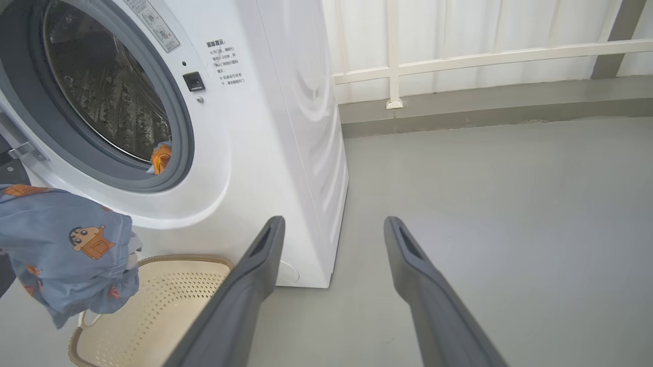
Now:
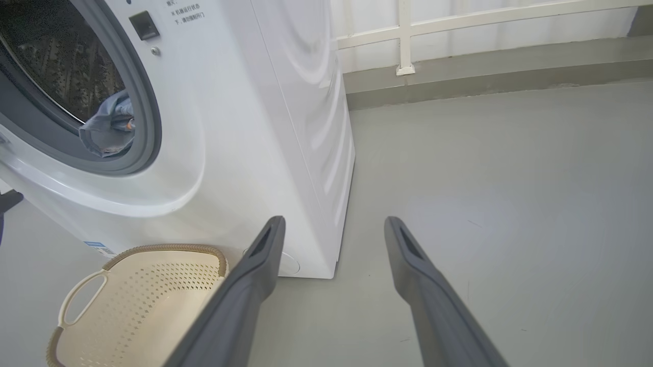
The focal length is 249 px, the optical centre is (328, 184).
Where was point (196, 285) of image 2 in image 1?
[202, 294]
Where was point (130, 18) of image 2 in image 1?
[184, 76]
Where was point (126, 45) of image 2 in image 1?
[176, 94]
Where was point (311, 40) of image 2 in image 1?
[315, 87]
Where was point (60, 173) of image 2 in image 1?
[92, 188]
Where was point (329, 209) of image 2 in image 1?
[326, 226]
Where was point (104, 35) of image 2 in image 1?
[161, 85]
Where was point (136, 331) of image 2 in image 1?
[145, 336]
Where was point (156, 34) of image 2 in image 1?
[202, 88]
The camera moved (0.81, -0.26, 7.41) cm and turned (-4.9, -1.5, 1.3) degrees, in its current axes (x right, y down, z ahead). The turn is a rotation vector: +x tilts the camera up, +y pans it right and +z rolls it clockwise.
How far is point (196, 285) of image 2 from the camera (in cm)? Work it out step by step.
Same point in image 1: (202, 294)
Lens distortion: small
Corrected for the turn = (202, 294) rotated by (4.9, 1.5, -1.3) degrees = (216, 271)
Parallax in x = 216 − 196 = 20 px
Pixels from centre = 216 − 328 = -112 px
Depth = (focal length × move right − pixels from centre × move ahead) ÷ parallax = (249 × 0.81 − (-112) × 7.41) ÷ 20 = (201.69 − (-829.92)) ÷ 20 = 1031.61 ÷ 20 = 51.6 cm
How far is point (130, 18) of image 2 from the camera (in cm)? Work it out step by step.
Same point in image 1: (184, 76)
Lens distortion: too large to triangulate
Depth ≈ 21.3 cm
